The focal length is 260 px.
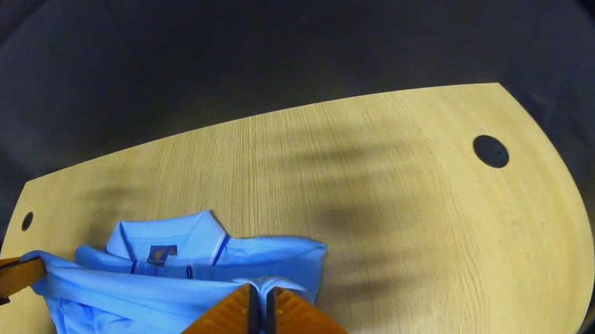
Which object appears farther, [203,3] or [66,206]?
[66,206]

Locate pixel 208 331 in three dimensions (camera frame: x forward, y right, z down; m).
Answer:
(0.082, -0.034, 0.079)

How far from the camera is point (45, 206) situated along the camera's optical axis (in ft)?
1.066

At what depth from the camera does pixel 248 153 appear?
307mm

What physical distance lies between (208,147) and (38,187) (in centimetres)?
48.4

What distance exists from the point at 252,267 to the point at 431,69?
1.070 ft

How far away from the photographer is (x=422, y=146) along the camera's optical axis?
267 mm

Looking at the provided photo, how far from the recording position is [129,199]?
0.975 feet

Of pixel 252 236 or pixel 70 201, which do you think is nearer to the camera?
pixel 252 236

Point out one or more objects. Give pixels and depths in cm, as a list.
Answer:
- table [423,241]: 20.4 cm
- shirt [143,305]: 15.4 cm

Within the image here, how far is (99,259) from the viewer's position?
0.227 meters

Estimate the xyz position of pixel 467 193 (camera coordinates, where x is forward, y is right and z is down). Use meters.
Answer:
(0.222, 0.177, 0.028)

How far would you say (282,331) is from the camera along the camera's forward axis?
0.286ft

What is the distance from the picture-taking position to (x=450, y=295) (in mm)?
165

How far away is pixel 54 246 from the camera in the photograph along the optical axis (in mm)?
260

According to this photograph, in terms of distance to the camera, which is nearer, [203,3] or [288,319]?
[288,319]

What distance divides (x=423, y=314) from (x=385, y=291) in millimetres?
44

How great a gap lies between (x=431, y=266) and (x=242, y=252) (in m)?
0.174
